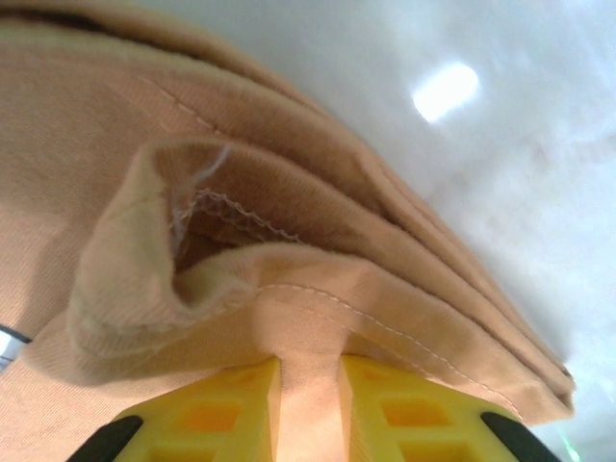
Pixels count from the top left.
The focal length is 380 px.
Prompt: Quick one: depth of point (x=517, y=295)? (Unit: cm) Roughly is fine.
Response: 8

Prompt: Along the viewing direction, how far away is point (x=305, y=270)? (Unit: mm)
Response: 67

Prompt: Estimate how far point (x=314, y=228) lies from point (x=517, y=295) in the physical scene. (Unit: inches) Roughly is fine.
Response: 2

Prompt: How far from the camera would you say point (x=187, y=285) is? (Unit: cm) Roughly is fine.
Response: 6

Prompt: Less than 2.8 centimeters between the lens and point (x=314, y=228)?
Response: No

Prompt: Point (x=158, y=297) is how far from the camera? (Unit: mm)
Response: 63

